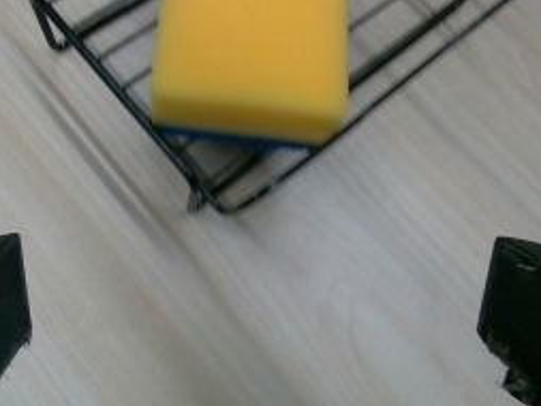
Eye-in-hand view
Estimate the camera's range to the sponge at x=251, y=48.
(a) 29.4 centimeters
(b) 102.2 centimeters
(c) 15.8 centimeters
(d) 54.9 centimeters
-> c
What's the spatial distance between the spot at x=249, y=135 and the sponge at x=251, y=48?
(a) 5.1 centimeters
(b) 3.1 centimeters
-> b
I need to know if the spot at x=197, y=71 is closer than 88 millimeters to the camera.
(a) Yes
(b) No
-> b
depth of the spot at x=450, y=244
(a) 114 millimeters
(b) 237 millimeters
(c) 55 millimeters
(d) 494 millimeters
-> b
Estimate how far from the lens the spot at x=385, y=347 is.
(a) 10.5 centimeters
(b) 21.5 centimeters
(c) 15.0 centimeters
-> b
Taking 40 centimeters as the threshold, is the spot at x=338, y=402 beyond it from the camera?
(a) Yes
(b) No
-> b
